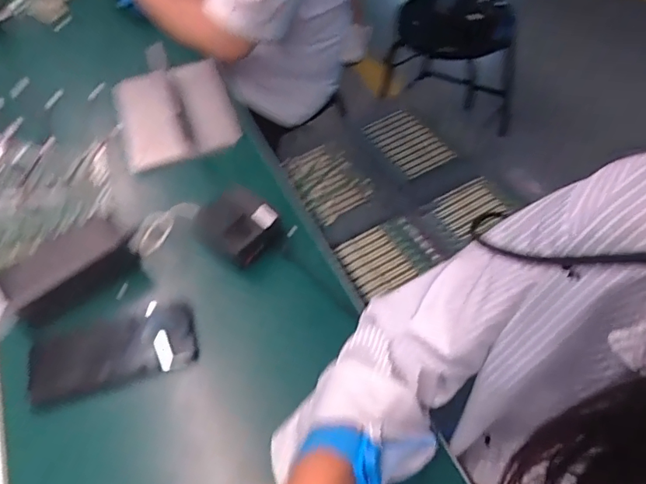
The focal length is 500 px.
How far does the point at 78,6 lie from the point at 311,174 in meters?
0.540

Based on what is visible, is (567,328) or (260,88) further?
(260,88)

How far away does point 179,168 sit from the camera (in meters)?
0.645

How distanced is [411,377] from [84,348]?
12.73 inches

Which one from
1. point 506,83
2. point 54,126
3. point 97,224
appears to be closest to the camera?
point 97,224

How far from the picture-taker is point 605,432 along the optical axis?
9.13 inches

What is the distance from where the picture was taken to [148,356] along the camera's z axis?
0.505 m

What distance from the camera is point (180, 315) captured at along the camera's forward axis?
51.9 cm

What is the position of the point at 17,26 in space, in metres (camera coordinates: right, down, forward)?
(-0.503, -0.355, 0.867)

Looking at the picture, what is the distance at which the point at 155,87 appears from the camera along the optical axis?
0.658 metres

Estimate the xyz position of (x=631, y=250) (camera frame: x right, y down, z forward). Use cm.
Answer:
(14.4, 0.4, 22.7)

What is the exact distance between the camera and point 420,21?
1.291 meters

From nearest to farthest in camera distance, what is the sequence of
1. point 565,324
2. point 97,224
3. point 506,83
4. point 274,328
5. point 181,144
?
point 565,324
point 274,328
point 97,224
point 181,144
point 506,83

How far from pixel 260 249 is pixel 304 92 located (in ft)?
2.039

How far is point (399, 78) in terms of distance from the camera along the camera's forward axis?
161.4 centimetres

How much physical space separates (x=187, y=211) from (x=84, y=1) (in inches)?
26.26

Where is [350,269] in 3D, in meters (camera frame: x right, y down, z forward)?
(0.047, 0.047, 0.858)

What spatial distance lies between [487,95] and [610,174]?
4.633ft

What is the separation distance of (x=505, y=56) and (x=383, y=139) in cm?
52.2

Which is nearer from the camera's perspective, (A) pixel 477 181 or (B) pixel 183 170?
(B) pixel 183 170

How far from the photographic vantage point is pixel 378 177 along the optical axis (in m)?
0.987

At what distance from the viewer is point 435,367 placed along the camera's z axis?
0.365 meters

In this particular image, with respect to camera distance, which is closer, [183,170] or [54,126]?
[183,170]
